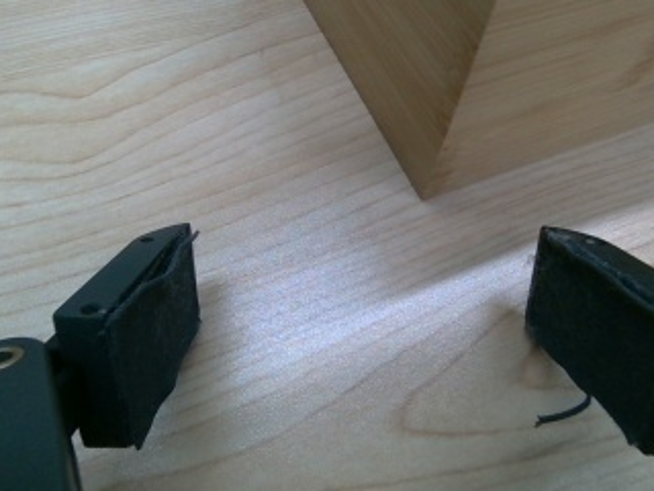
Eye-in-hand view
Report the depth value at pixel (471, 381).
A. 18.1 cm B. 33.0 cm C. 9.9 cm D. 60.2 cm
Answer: C
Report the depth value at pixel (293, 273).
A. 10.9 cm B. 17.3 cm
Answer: A
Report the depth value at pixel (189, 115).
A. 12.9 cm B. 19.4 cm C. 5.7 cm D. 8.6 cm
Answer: A
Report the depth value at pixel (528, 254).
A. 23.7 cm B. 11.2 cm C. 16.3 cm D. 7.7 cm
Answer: B
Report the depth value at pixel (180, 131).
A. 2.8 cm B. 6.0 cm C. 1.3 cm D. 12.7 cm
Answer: D
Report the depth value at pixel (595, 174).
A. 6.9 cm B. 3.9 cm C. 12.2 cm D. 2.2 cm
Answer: C
